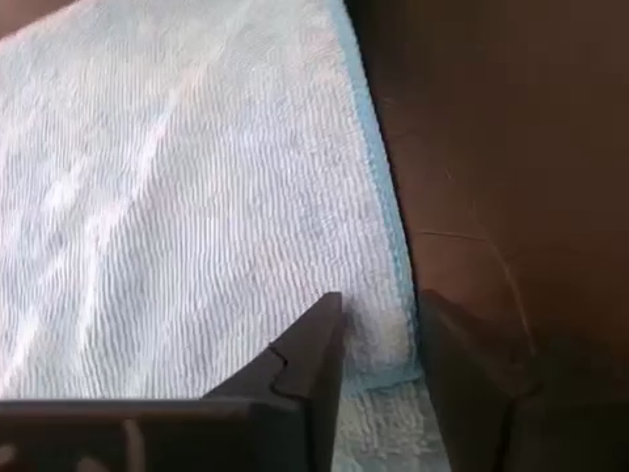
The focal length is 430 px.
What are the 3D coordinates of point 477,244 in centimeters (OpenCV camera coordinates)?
(3.9, 0.2, 9.8)

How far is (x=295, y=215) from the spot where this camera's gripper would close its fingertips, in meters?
0.036

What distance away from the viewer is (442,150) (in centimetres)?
10.7

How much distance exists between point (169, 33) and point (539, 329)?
15.6cm

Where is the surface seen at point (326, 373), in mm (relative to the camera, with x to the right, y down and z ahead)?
(2, 23, 72)

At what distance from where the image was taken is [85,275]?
144 millimetres

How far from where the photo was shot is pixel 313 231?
11.7 cm

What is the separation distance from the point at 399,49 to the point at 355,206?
1.85 inches

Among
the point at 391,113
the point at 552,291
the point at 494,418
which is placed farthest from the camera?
the point at 391,113

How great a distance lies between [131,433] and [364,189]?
0.087 meters

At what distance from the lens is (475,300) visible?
0.313ft

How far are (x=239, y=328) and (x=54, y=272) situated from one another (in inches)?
3.05

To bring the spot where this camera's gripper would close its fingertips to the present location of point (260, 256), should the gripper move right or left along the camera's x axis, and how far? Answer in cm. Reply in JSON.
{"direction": "left", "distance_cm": 3.3}

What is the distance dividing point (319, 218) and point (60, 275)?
0.095 m

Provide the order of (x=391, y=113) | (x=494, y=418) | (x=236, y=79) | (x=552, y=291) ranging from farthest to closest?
(x=236, y=79) > (x=391, y=113) > (x=552, y=291) > (x=494, y=418)

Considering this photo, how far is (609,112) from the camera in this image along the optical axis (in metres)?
0.093

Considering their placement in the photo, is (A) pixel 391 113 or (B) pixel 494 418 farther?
(A) pixel 391 113

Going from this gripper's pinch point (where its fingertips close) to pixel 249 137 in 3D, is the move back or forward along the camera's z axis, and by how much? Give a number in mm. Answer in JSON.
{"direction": "forward", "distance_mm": 25}

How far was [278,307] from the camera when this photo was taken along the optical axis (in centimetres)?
11.6

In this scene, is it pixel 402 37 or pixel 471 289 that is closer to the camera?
pixel 471 289

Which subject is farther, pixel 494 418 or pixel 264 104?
pixel 264 104

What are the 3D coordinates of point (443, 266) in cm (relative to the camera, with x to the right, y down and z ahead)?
(3.1, 0.7, 10.0)

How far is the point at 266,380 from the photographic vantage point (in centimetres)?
6.3

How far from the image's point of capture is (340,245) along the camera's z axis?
11.2 centimetres

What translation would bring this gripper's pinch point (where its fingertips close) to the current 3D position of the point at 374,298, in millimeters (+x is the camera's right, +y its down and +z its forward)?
(-3, -5, -4)

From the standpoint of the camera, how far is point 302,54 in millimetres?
133

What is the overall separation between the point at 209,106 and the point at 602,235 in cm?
12.0
